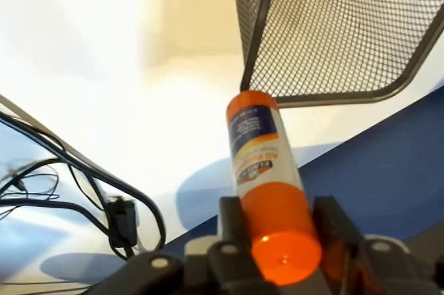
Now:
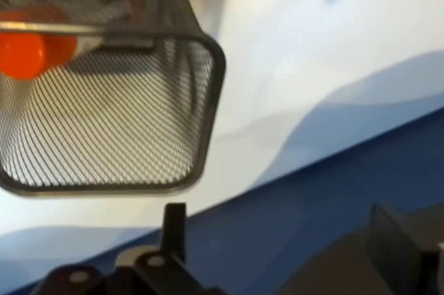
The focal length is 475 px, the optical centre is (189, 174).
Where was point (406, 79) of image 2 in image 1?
out of view
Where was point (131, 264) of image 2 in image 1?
on the gripper
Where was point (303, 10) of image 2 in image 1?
out of view
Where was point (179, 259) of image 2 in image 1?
on the gripper
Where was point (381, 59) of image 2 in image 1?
out of view
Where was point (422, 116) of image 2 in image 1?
out of view
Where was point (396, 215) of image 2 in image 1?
on the gripper
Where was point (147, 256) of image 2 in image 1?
on the gripper
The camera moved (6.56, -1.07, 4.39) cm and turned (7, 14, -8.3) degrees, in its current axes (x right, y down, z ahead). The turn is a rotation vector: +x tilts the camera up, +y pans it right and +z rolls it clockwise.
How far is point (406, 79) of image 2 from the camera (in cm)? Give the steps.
Match in image 1: out of view, so can't triangulate
Estimated depth: about 39.0 cm
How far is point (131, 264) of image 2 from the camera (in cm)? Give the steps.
Match in image 1: it moves with the camera, so can't triangulate
Estimated depth: about 12.2 cm
